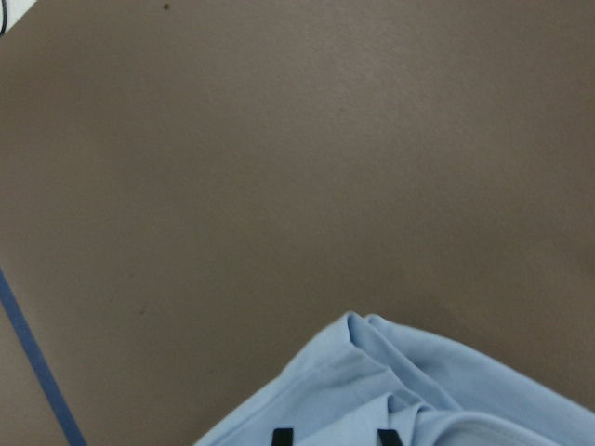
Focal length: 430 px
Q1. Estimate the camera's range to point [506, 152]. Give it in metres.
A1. Roughly 0.192 m from the viewpoint.

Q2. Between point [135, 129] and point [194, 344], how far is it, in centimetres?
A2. Close to 12.7 cm.

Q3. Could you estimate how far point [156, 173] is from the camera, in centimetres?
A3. Its depth is about 24.3 cm.

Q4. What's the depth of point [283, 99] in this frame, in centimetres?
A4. Roughly 22.6 cm from the viewpoint.

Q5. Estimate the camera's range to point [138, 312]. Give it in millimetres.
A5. The camera is 236 mm from point [138, 312].

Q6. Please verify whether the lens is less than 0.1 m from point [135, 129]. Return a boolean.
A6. false

